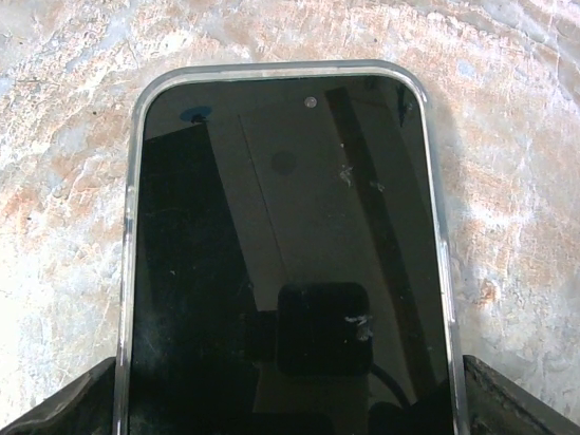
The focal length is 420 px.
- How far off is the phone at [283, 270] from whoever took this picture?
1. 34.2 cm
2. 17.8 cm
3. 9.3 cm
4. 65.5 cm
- 3.
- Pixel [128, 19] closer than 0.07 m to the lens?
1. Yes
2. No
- 2.
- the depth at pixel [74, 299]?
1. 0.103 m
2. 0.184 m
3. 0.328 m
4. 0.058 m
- 1.
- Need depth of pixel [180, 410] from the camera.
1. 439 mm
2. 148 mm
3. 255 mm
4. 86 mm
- 4.
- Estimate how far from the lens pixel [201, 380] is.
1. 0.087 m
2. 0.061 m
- 1.
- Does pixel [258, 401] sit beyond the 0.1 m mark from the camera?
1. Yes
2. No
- 2.
